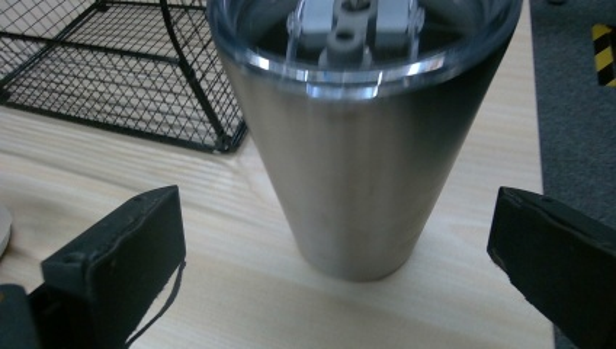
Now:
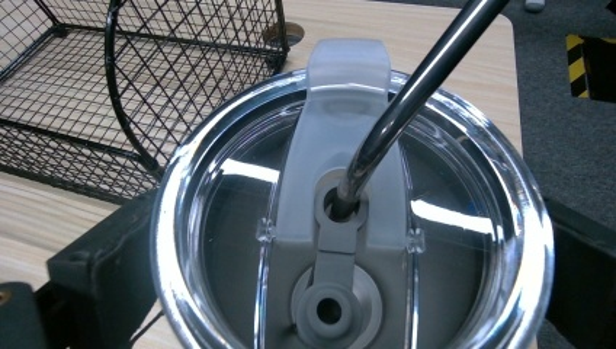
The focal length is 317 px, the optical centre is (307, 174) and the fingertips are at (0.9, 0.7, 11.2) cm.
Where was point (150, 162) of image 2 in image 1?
[188, 69]
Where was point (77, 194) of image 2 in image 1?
[117, 133]
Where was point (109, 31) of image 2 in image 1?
out of view
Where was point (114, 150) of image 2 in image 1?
[157, 57]
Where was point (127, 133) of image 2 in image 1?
[171, 38]
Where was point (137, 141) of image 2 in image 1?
[178, 45]
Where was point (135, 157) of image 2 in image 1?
[176, 62]
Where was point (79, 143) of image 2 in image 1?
[127, 54]
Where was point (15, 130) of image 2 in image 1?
[73, 49]
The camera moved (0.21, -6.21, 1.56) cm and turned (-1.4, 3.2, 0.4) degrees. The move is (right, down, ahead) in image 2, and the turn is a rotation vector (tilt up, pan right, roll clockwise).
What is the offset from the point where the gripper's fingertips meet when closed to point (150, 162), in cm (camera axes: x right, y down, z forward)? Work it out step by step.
Same point in image 1: (188, 69)
Lens distortion: small
With the camera's turn undone = (188, 69) rotated by (1.4, -3.2, -0.4) degrees = (165, 59)
Shift in y = 59 - 162 = -103 px
Pixels from centre = 59 - 174 = -115 px
Depth = (focal length * move down - pixels from centre * move ahead) / shift = (317 * (-6.21) - (-115) * 1.56) / (-103) = (-1968.57 - (-179.4)) / (-103) = -1789.17 / (-103) = 17.4 cm
Right of the camera = (x - centre x) * depth / focal length = (150 - 307) * 17.4 / 317 = -8.6 cm
Down from the camera = (y - centre y) * depth / focal length = (162 - 174) * 17.4 / 317 = -0.7 cm
Offset = (right, down, depth) - fingertips = (-8.6, -0.7, 17.4) - (0.9, 0.7, 11.2) = (-9.5, -1.4, 6.2) cm
Between the fingers? no
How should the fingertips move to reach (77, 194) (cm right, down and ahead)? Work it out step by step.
Same point in image 1: (117, 133)
Lens distortion: small
With the camera's turn undone = (117, 133) rotated by (1.4, -3.2, -0.4) degrees = (91, 125)
Shift in y = 125 - 194 = -69 px
Pixels from centre = 125 - 174 = -49 px
Depth = (focal length * move down - pixels from centre * move ahead) / shift = (317 * (-6.21) - (-49) * 1.56) / (-69) = (-1968.57 - (-76.44)) / (-69) = -1892.13 / (-69) = 27.4 cm
Right of the camera ≈ -20.1 cm
Down from the camera ≈ 1.7 cm
Offset = (right, down, depth) - fingertips = (-20.1, 1.7, 27.4) - (0.9, 0.7, 11.2) = (-21.0, 1.0, 16.2) cm
Between the fingers? no
